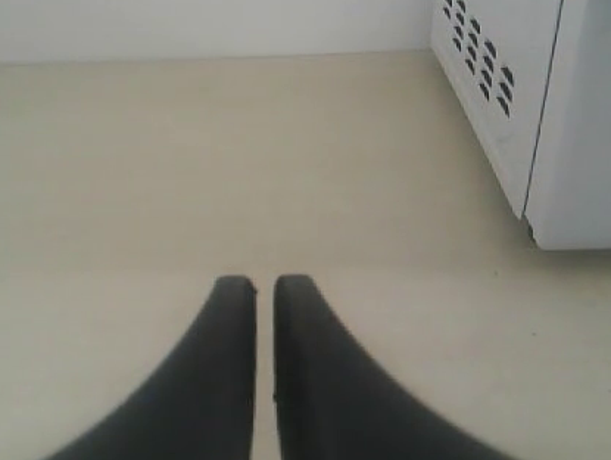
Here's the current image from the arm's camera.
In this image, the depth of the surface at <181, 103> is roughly 589 millimetres.
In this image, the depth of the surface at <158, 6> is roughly 611 millimetres.
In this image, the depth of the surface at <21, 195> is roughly 487 millimetres.
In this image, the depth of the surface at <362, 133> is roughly 545 millimetres.
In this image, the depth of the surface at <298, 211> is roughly 467 millimetres.
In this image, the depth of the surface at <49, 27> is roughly 620 millimetres.
